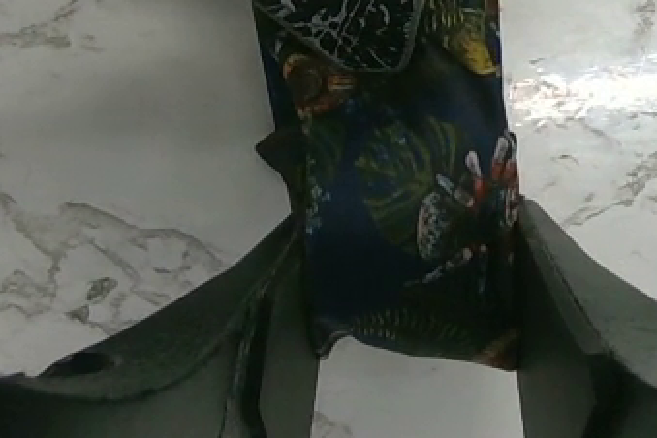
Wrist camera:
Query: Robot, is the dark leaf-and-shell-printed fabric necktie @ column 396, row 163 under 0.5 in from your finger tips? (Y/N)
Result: N
